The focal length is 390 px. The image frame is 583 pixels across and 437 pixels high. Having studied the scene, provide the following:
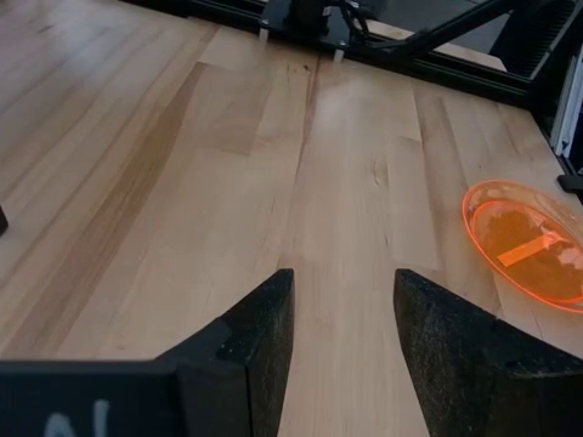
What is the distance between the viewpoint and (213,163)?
35.7 cm

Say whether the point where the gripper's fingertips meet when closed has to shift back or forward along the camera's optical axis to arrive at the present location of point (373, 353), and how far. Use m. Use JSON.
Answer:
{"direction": "forward", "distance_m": 0.153}

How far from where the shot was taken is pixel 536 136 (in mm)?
526

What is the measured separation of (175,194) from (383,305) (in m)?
0.185

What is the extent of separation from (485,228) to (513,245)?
0.030 m

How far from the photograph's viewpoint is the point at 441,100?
53.9cm

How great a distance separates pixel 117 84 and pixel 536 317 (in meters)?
0.446

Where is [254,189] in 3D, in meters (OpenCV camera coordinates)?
(-0.032, -0.025, 0.345)

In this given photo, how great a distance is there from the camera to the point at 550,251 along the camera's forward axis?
36.4 centimetres

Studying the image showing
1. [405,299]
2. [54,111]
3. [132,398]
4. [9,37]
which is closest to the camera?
[132,398]

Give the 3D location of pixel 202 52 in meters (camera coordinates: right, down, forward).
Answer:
(-0.108, -0.201, 0.484)

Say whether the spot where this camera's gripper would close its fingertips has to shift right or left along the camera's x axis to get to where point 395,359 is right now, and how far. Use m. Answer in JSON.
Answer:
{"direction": "right", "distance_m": 0.054}

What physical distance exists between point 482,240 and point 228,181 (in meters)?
0.239

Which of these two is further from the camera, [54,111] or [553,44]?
[553,44]

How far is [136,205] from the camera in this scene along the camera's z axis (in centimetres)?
30.7

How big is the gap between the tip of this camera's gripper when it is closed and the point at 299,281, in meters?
0.184

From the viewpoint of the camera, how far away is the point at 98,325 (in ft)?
0.789

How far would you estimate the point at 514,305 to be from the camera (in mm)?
315

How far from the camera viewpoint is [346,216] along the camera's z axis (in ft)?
1.133

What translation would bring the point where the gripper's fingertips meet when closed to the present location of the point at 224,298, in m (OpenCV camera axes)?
(-0.062, 0.034, 0.160)

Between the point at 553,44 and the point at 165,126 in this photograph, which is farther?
the point at 553,44

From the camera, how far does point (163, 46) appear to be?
476 mm

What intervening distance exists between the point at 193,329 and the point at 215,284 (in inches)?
1.41

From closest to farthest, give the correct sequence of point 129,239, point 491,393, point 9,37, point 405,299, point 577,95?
point 491,393 → point 405,299 → point 129,239 → point 9,37 → point 577,95

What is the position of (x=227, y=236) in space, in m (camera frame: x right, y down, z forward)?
(-0.048, 0.014, 0.305)

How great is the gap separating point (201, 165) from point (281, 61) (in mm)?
236

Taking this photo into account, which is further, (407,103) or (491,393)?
(407,103)
